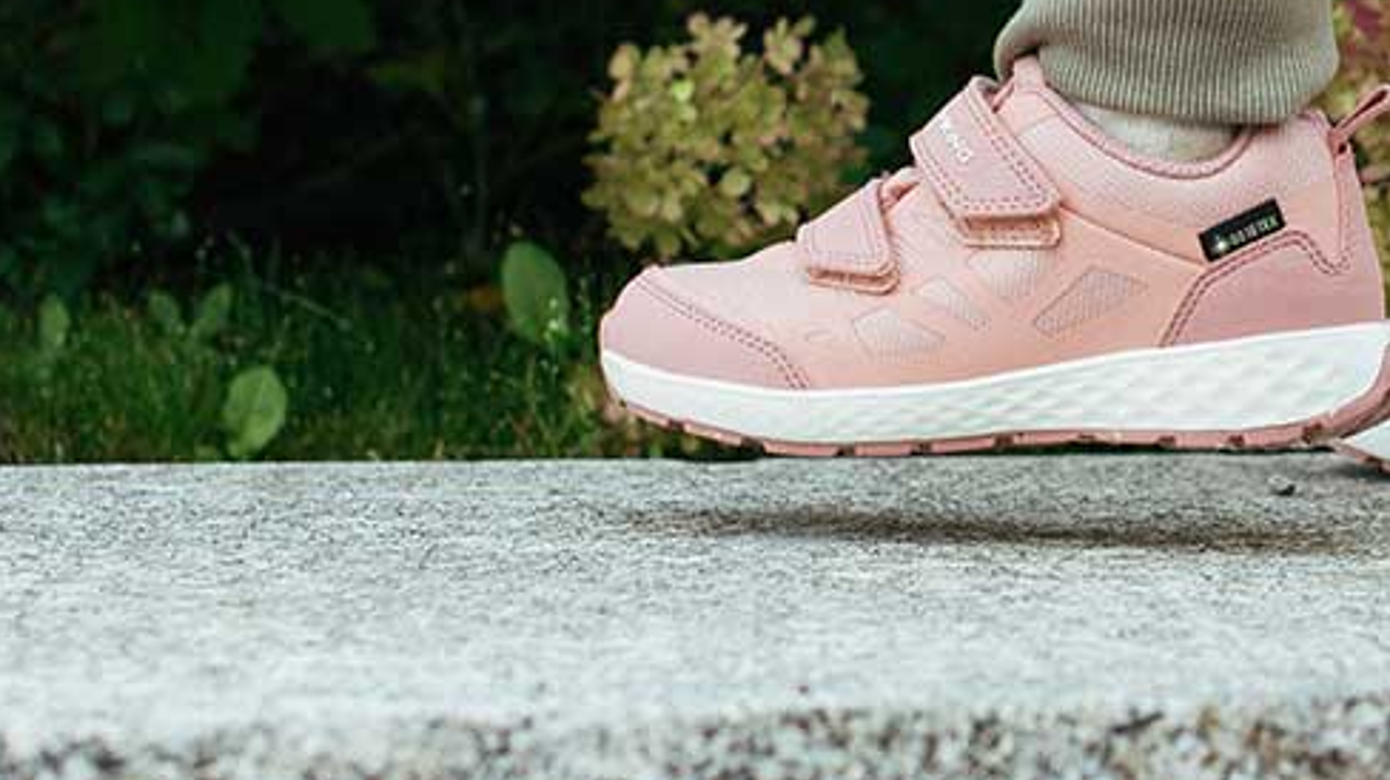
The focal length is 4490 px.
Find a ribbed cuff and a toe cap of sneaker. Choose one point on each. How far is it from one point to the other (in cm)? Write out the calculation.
Ribbed cuff: pixel (1174, 29), depth ≈ 117.1 cm
Toe cap of sneaker: pixel (690, 331), depth ≈ 118.9 cm
Gap in the image plane ≈ 15.1 cm
Depth gap = 118.9 − 117.1 = 1.8 cm
Total distance = √(gap in the image plane² + depth gap²) = √(15.1² + 1.8²) = 15.2 cm
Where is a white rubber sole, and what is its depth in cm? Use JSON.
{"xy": [1058, 399], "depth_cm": 116.9}
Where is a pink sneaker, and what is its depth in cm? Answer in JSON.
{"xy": [1035, 297], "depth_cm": 117.1}
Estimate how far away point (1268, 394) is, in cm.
117.0
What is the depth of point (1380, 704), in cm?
96.4
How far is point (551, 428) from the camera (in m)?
1.66
